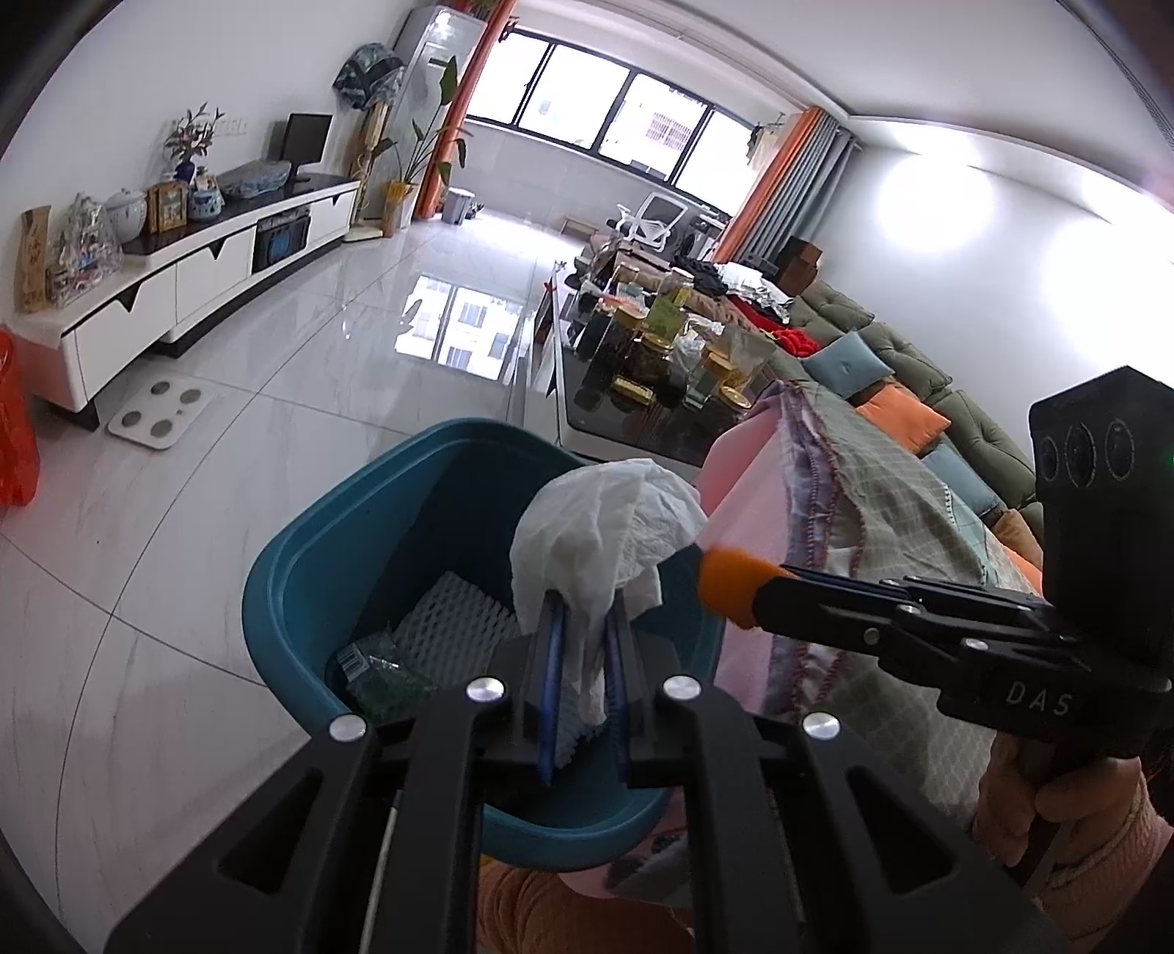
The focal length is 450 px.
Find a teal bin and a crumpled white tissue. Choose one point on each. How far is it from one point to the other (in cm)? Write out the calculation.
Teal bin: pixel (309, 558), depth ≈ 18.0 cm
Crumpled white tissue: pixel (602, 529), depth ≈ 12.5 cm
Gap across the image ≈ 13.7 cm
Depth gap = 18.0 - 12.5 = 5.5 cm
Straight-line distance = sqrt(gap across the image^2 + depth gap^2) = sqrt(13.7^2 + 5.5^2) = 14.8 cm
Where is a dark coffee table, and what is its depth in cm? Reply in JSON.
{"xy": [588, 412], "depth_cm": 92.5}
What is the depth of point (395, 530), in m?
0.256
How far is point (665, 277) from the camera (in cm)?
179.9
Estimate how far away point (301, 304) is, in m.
1.429
